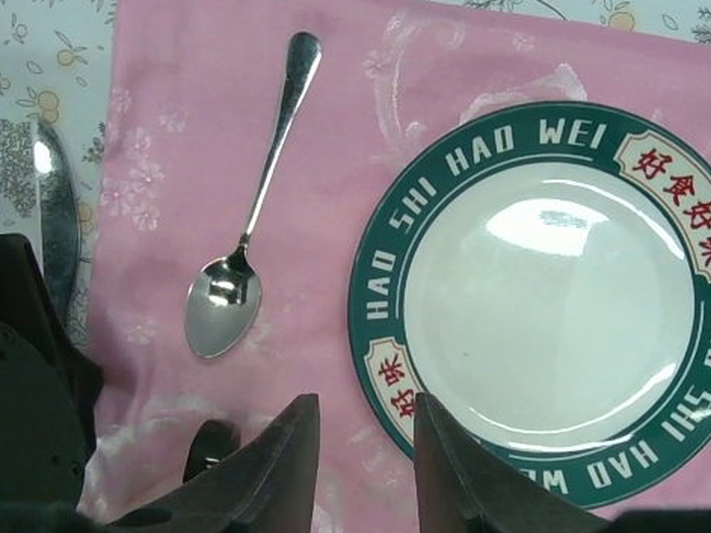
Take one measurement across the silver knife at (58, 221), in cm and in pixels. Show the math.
Actual size ≈ 10.1 cm
Edges: (49, 125), (67, 315)
Size in the image = √((67 - 49)² + (315 - 125)²) = 191 px
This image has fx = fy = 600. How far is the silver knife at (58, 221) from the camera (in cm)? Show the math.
Distance = focal length · actual size / size in the image = 600 · 10.1 / 191 = 31.7 cm
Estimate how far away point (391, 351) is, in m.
0.300
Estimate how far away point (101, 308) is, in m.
0.304
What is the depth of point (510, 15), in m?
0.291
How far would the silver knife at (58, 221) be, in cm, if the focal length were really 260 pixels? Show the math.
Distance = focal length · actual size / size in the image = 260 · 10.1 / 191 = 13.7 cm
